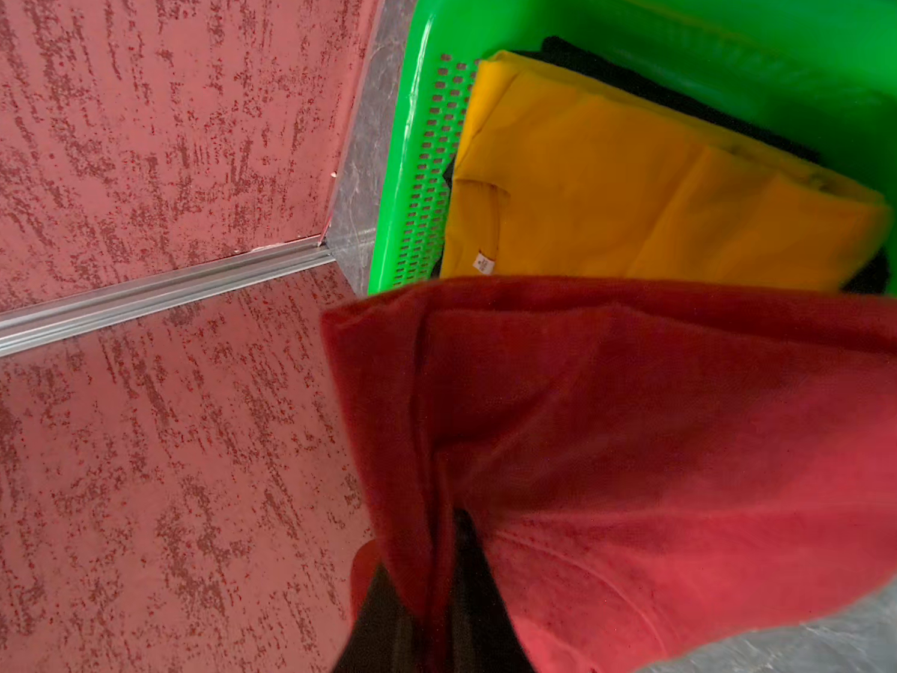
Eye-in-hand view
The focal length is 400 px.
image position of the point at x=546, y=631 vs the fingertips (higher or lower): lower
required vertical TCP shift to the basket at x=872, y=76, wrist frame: up by 0.091 meters
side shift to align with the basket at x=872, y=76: right by 0.125 meters
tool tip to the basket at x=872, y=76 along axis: 0.068 meters
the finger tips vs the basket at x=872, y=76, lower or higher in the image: lower
